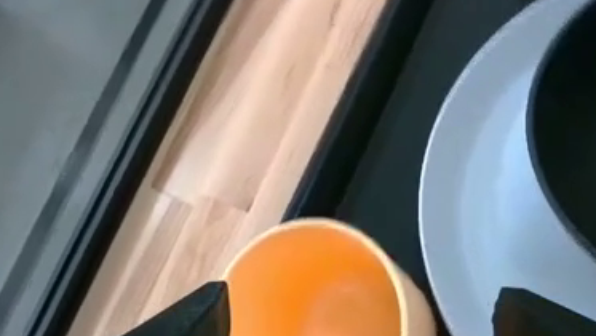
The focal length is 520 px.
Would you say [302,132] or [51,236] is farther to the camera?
[51,236]

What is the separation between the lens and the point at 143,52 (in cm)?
173.3

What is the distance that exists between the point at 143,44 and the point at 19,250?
0.768 meters

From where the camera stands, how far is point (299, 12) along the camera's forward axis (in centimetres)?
38.6

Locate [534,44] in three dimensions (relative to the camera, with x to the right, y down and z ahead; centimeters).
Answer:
(13.3, -6.9, 29.3)

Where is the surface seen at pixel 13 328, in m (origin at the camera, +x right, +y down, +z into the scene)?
(-0.849, 0.480, 1.525)

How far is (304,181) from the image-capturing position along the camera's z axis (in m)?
0.305

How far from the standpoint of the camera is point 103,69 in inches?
70.39

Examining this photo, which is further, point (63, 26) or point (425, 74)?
point (63, 26)

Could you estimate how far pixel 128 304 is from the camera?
0.349 m

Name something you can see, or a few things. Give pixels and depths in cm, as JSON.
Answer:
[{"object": "orange cup", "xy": [318, 328], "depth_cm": 27.2}]

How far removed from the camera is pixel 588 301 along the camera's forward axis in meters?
0.230

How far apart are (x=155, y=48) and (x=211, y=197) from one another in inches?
57.82

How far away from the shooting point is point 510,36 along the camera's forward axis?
29.5 cm

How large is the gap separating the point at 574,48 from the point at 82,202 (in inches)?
62.57

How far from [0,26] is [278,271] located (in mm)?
2309

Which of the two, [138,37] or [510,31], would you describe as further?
[138,37]

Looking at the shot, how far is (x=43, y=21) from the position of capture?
203.3 cm
